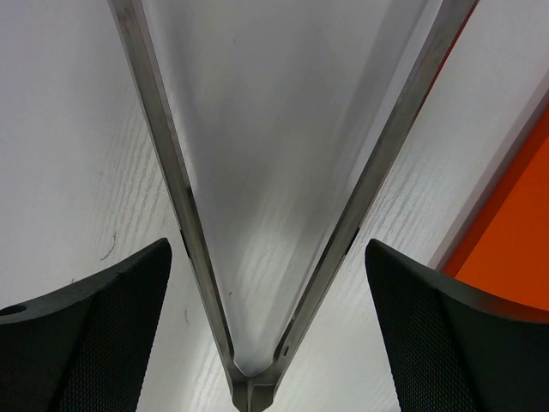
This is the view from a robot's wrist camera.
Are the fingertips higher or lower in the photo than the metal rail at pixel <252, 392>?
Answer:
higher
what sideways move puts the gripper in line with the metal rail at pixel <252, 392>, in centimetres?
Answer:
1.0 centimetres to the left
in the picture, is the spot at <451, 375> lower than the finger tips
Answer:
yes
